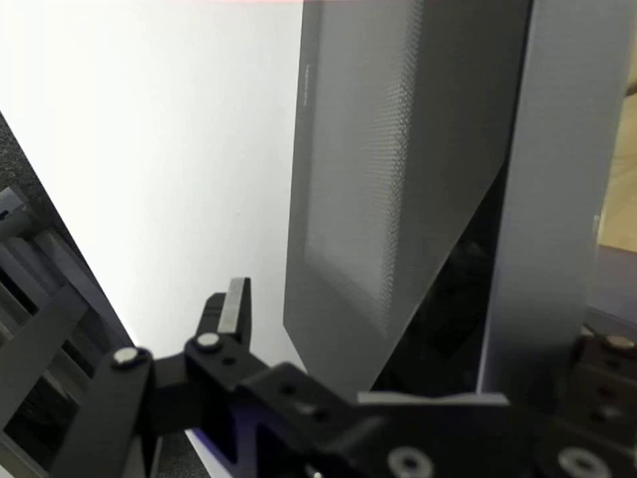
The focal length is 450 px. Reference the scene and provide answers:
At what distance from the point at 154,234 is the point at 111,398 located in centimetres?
25.8

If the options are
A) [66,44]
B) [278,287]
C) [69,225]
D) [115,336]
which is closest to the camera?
[66,44]

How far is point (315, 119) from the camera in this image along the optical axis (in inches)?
11.78

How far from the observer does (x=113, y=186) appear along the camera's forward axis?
32.0 cm

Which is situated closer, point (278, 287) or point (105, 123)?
point (105, 123)

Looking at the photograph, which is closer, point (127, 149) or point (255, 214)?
point (127, 149)

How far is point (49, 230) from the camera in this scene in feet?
3.519

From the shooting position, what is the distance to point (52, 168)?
0.307m

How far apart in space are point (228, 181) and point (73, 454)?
0.278 meters

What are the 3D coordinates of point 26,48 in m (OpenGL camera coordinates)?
(-0.195, 0.127, -0.289)

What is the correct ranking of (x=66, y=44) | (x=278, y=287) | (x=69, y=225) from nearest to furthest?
(x=66, y=44) < (x=69, y=225) < (x=278, y=287)

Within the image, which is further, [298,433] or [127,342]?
[127,342]

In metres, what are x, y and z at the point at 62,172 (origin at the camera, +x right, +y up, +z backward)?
(-0.182, 0.047, -0.309)

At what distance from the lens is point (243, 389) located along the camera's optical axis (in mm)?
92

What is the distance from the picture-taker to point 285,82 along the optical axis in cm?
33.7

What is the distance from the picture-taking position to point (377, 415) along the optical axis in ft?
0.277

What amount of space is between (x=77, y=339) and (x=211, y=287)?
0.955 meters

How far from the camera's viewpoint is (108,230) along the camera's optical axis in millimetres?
325

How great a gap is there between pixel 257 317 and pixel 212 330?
0.813 feet

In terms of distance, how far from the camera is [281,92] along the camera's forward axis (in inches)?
13.28

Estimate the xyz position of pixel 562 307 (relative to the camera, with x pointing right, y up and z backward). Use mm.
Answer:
(63, -18, -124)

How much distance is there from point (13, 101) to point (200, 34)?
13.5 centimetres

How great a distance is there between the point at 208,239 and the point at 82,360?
98.1 cm
